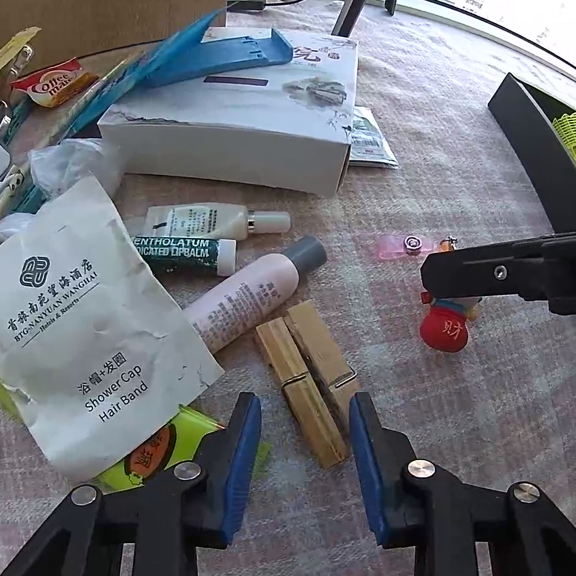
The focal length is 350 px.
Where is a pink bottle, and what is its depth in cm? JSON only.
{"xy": [250, 294], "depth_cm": 12.9}
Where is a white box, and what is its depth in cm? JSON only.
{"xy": [250, 139], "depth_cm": 13.6}
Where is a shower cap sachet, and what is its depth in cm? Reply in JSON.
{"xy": [84, 323], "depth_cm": 10.2}
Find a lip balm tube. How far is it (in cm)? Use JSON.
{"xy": [184, 254], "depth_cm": 13.4}
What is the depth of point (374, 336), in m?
0.15
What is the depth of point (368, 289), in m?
0.16
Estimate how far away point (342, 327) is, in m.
0.15
